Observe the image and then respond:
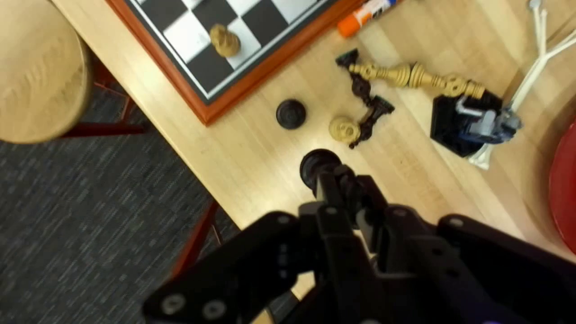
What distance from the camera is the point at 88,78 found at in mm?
717

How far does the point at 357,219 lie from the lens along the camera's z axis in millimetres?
157

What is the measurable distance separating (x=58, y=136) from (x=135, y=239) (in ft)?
2.837

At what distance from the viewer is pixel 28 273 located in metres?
1.532

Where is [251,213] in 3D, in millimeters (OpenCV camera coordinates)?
(-49, 66, 433)

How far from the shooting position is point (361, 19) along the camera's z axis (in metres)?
0.368

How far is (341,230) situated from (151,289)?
5.516 feet

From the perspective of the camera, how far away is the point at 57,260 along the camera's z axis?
151.9 cm

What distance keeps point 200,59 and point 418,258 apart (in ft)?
1.145

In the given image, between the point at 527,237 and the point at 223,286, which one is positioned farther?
the point at 527,237

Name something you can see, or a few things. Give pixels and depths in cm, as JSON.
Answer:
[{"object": "small dark pawn", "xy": [291, 113], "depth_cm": 39.5}]

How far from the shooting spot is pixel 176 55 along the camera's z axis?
14.87 inches

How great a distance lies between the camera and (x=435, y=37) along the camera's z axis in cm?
38.9

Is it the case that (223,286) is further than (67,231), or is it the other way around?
(67,231)

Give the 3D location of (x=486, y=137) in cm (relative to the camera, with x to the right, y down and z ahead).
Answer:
(20.9, -2.7, 35.1)

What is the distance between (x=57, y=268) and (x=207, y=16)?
1.650 m

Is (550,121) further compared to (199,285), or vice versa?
(550,121)

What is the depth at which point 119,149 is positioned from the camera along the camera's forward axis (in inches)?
55.38
